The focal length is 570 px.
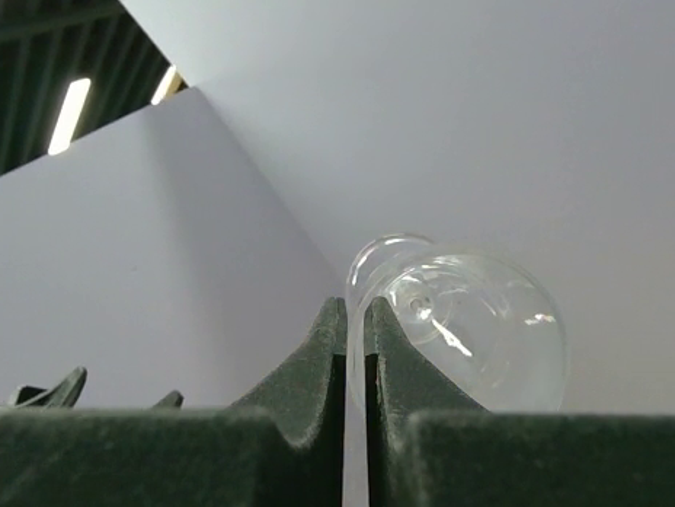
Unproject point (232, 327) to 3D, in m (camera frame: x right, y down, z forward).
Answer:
(-0.169, 0.118, 0.928)

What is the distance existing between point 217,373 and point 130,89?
317.3 cm

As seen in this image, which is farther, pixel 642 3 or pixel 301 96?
pixel 301 96

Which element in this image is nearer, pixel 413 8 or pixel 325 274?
pixel 413 8

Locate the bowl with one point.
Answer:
[485,329]

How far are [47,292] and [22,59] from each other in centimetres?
230.6

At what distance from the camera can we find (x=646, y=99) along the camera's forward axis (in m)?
0.579

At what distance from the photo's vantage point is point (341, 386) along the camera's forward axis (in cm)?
8.9

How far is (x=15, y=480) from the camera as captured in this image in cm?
3.4

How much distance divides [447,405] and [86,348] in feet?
2.728

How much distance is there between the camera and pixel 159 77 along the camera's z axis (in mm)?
3729

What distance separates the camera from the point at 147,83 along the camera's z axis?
3.696 metres

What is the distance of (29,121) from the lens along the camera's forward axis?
3163mm

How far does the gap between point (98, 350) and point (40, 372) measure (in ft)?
0.253

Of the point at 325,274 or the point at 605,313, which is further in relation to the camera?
the point at 325,274

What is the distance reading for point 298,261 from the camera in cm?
102.8

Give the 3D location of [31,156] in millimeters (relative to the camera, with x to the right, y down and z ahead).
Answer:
(-1856, -587, 3514)

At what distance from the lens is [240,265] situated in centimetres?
97.0
